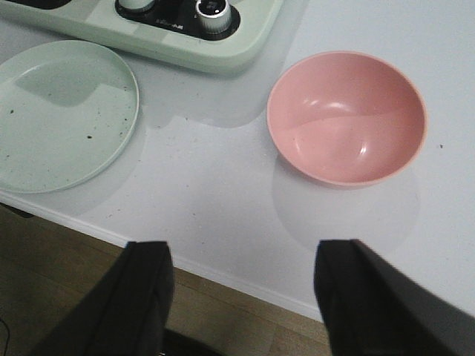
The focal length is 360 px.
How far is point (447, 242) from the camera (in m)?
0.323
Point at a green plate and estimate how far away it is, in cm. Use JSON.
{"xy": [70, 92], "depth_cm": 40.8}
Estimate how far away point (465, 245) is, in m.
0.322
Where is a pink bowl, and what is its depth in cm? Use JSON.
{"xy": [346, 120], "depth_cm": 36.7}
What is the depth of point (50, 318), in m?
1.064
